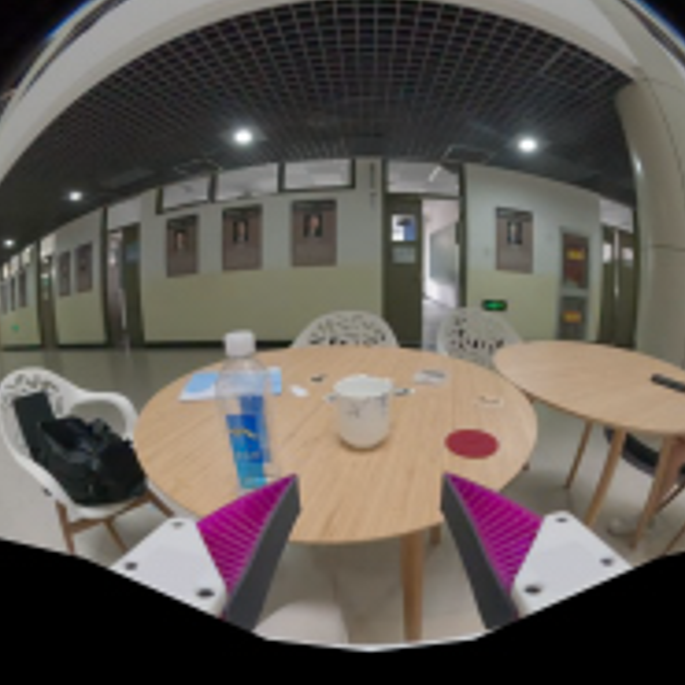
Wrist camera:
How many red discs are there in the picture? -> There is one red disc.
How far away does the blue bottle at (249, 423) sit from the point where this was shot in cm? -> Approximately 33.5 centimetres.
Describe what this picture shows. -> A two-fingered gripper with purple ridged pads faces a round wooden table holding a bottle, a white cup and a red disc, with white chairs around it and a hallway with framed portraits behind.
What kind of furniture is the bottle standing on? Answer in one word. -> Table
